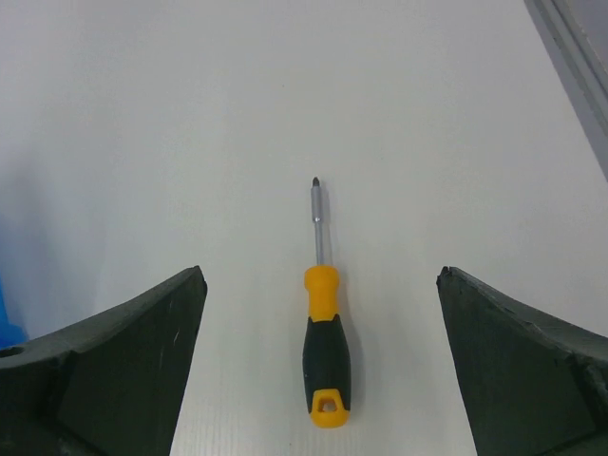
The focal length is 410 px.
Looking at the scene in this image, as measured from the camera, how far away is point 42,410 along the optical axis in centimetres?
6.7

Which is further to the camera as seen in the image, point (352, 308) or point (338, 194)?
point (338, 194)

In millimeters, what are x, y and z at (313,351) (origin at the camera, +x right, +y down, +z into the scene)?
(6, 81, 268)

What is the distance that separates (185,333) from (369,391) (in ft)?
0.607

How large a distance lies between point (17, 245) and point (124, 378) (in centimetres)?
36.0

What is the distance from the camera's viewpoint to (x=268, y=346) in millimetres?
302

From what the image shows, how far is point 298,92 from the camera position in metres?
0.419

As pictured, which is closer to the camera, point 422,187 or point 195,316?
point 195,316

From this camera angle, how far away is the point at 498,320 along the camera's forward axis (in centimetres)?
9.6

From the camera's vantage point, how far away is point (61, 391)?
2.80 inches

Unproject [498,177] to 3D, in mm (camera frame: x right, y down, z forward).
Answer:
(165, -43, 339)

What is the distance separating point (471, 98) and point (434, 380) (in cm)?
26.3

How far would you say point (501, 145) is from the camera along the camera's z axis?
353 millimetres

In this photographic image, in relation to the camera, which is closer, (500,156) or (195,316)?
(195,316)

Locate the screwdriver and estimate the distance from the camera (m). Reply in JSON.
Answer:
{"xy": [324, 332], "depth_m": 0.274}

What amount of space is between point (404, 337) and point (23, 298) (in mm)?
313

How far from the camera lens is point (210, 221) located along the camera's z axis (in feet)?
1.189

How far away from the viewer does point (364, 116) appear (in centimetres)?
39.2
